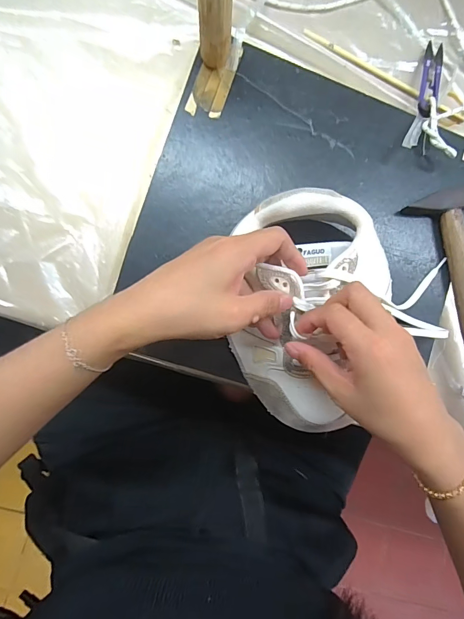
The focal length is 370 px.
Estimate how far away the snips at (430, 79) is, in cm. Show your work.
Edges: (432, 43), (421, 116)
True size ≈ 7.8 cm
Apparent size = sqrt((432 - 421)^2 + (116 - 43)^2) = 74 px
Depth = focal length * true size / apparent size = 370 * 7.8 / 74 = 39.0 cm
